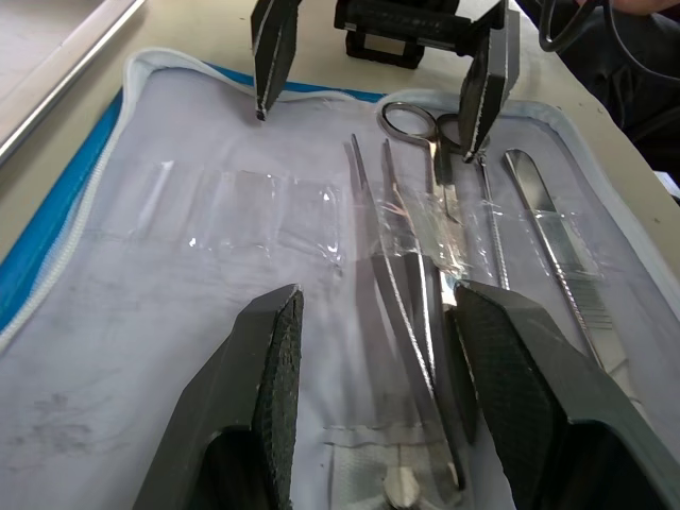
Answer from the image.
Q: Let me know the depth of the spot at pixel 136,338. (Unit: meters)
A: Depth: 0.091 m.
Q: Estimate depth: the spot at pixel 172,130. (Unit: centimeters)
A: 14.6 cm.
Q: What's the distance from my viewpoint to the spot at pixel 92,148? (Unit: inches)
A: Around 5.3 in.
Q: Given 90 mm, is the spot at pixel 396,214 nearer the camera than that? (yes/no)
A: No
